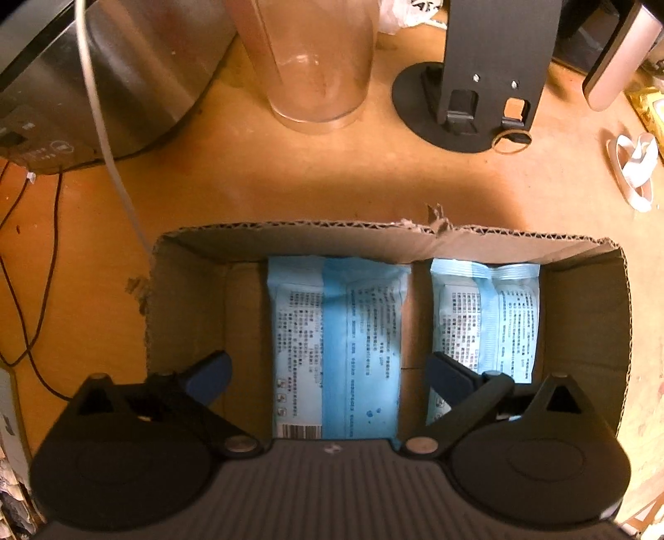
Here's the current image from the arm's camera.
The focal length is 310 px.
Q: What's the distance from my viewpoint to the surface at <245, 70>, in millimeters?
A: 202 millimeters or so.
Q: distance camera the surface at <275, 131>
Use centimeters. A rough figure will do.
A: About 20 centimeters from the camera.
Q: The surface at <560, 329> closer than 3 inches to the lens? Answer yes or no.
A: no
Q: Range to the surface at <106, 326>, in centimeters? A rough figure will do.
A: Estimated at 19 centimeters.
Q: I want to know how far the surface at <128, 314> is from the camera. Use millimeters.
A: About 187 millimeters.
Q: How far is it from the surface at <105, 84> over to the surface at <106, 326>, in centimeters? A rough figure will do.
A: Roughly 17 centimeters.
